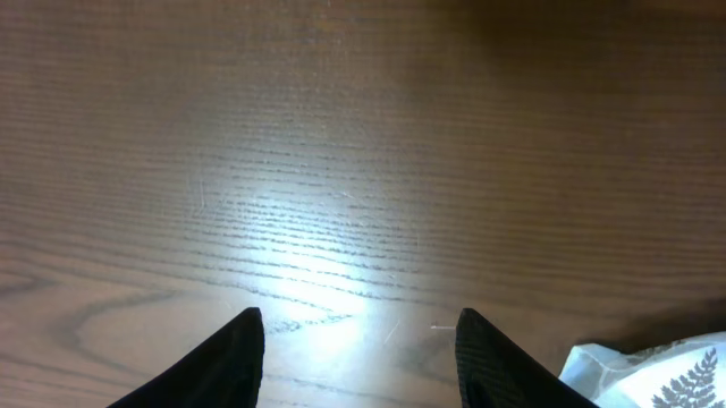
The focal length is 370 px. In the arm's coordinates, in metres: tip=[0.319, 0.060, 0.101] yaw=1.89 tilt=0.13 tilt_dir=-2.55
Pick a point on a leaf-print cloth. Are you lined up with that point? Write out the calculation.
Leaf-print cloth: at (669, 375)
Spot straight below the gripper: (368, 205)
Offset right in the picture ≈ 0.172 m
Offset up in the picture ≈ -0.093 m
Picture right, in the arm's axes = (cos(yaw), sin(yaw)) = (cos(1.89), sin(1.89)) = (-0.314, 0.949)
Picture up, in the arm's axes = (-sin(yaw), cos(yaw)) = (-0.949, -0.314)
Move = offset right × picture right + offset up × picture up = 0.172 × (-0.314, 0.949) + (-0.093) × (-0.949, -0.314) = (0.034, 0.192) m
Goal = tip + move = (0.319, 0.060) + (0.034, 0.192) = (0.353, 0.252) m
Distance to move = √(0.034² + 0.192²) = 0.195 m
Lined up (within 0.02 m)? 0.195 ≥ 0.02, so no
